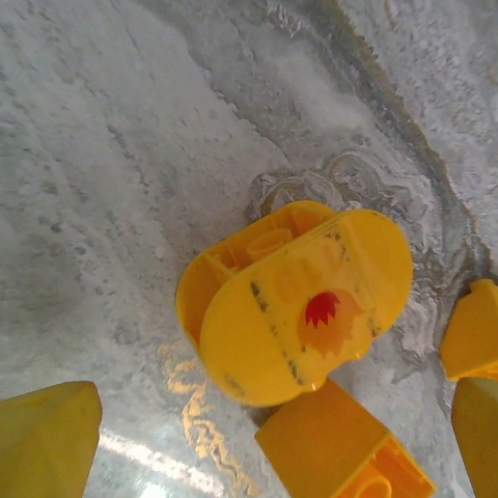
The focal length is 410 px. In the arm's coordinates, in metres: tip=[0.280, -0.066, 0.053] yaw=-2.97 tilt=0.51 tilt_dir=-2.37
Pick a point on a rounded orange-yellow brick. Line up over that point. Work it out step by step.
Rounded orange-yellow brick: at (295, 301)
Where the gripper would land: (258, 385)
Error right in the image ≈ 0.010 m
Error up in the image ≈ 0.021 m
Image right, in the arm's axes = (cos(yaw), sin(yaw)) = (cos(-2.97), sin(-2.97)) = (-0.985, -0.171)
Image up, in the arm's axes = (-sin(yaw), cos(yaw)) = (0.171, -0.985)
Move = error right × image right + error up × image up = 0.010 × (-0.985, -0.171) + 0.021 × (0.171, -0.985) = (-0.006, -0.022) m
New position = tip + move = (0.280, -0.066) + (-0.006, -0.022) = (0.274, -0.088) m
Length of the move = √((-0.006)² + (-0.022)²) = 0.023 m
Lined up before the move (within 0.02 m)? 0.023 ≥ 0.02, so no
